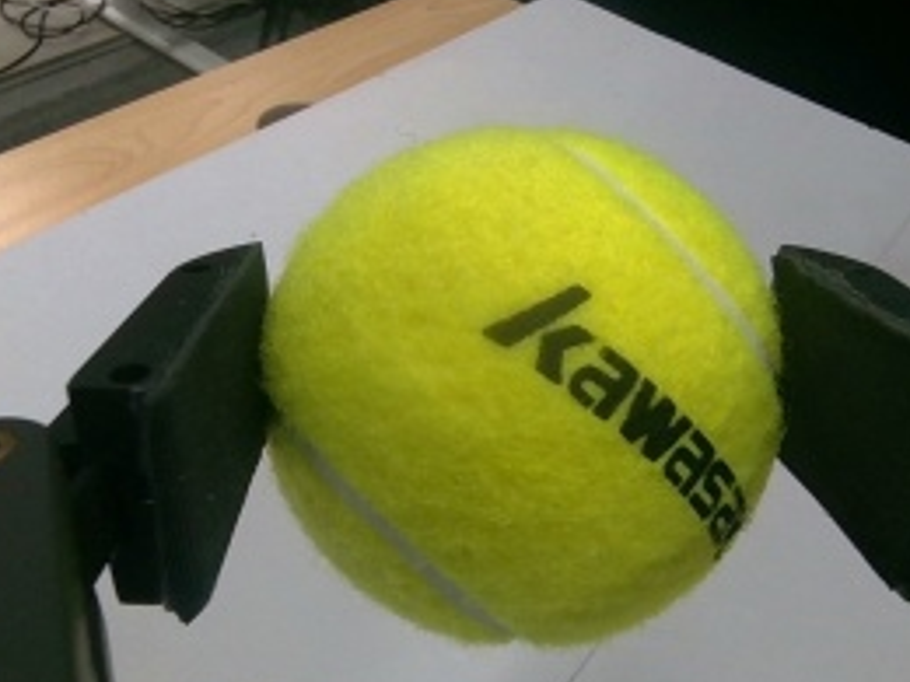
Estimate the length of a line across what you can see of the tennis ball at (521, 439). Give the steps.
Actual span ≈ 5.3 cm
Edge pixels: (521, 131), (521, 638)
Apparent span = 638 - 131 = 507 px
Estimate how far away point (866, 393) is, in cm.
8.3
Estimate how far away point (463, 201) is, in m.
0.07
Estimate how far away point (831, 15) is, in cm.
102.0
